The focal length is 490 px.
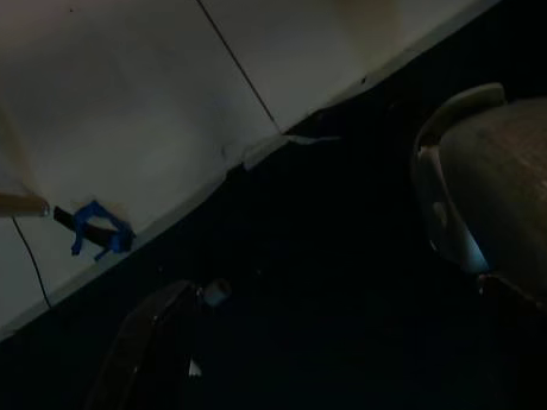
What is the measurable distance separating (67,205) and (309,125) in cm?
34.6

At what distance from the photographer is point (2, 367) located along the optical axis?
2.368 feet

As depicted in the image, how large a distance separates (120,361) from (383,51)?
55.5cm

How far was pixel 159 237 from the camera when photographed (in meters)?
0.64

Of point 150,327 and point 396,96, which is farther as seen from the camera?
point 396,96

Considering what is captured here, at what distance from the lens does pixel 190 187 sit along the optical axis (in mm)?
627

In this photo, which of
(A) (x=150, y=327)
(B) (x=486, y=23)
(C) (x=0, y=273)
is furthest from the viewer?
(C) (x=0, y=273)

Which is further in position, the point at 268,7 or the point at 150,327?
the point at 268,7

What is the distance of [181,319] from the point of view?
0.10 meters

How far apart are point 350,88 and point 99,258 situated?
0.40 m

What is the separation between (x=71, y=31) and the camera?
626mm

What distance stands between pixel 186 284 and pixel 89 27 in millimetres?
611

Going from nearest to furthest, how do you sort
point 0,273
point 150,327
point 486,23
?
point 150,327 < point 486,23 < point 0,273

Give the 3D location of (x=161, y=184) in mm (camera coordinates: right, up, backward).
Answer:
(-145, 26, -636)

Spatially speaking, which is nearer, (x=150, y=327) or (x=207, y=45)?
(x=150, y=327)

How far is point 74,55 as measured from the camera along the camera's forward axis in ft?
2.07

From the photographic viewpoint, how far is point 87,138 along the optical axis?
64.7 centimetres

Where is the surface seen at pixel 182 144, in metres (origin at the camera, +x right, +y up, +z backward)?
(-0.115, 0.077, -0.624)

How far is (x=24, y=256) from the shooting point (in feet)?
2.26

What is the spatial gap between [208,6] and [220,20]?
22mm

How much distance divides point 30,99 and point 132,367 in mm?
669

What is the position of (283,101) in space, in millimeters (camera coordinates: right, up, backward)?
(13, 126, -595)

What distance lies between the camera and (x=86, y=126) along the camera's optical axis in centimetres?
64.5
